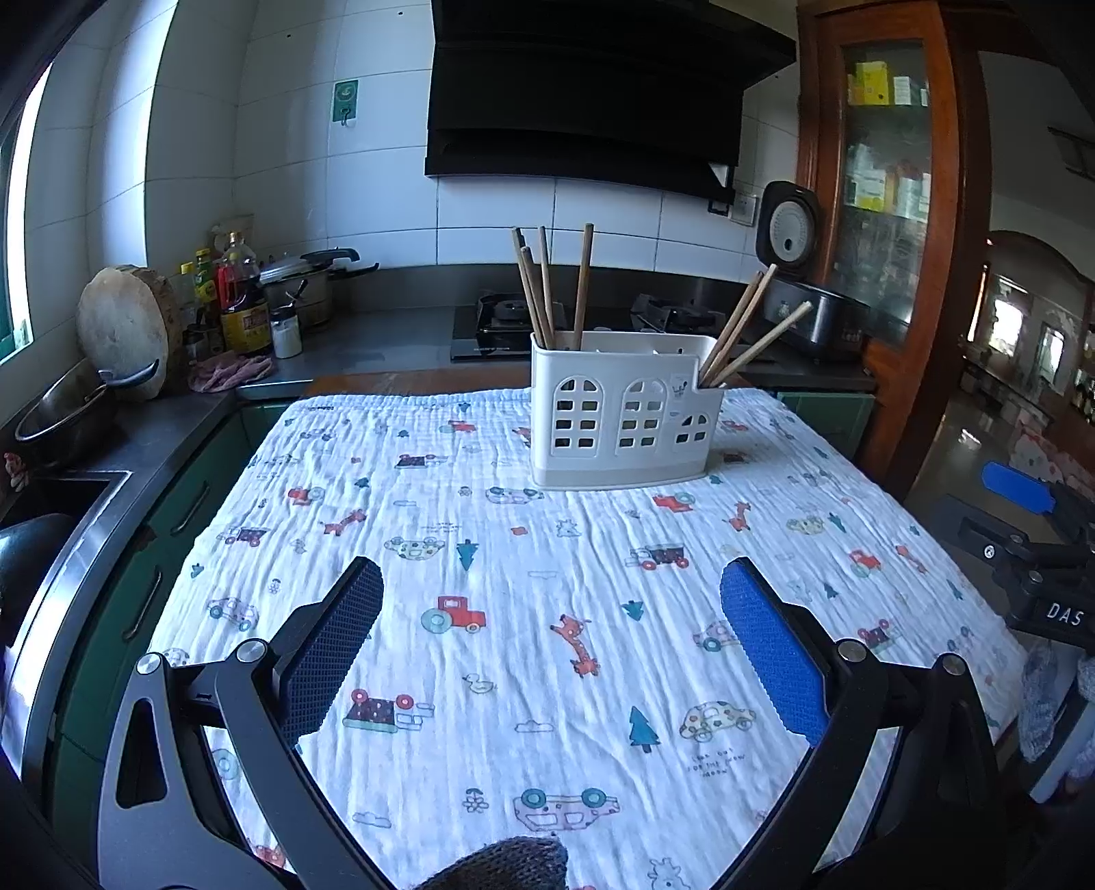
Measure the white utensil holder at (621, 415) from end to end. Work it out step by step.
Real span ≈ 15.6 cm
Edge pixels: (626, 486), (627, 332)
Apparent span = √((627 - 626)² + (486 - 332)²) = 154 px
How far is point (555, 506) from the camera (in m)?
0.394
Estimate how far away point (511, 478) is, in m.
0.429
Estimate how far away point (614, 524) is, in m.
0.369
